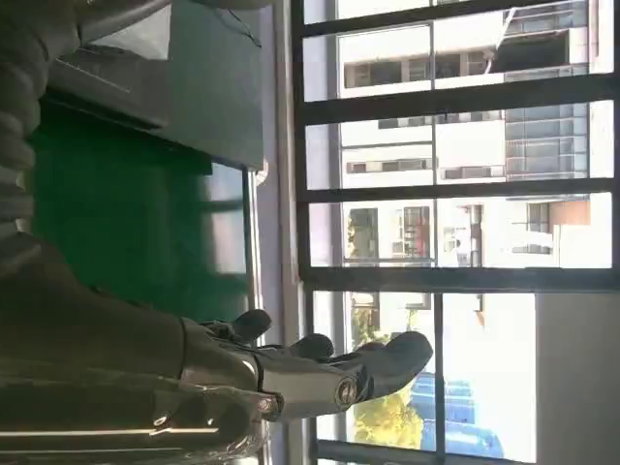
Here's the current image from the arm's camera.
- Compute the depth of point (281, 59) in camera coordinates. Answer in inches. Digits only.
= 108.7
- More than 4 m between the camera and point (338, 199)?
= No.
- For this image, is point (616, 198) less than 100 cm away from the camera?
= No.
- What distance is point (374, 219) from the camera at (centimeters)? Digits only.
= 294.2
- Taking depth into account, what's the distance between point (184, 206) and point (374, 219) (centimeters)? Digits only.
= 241.0
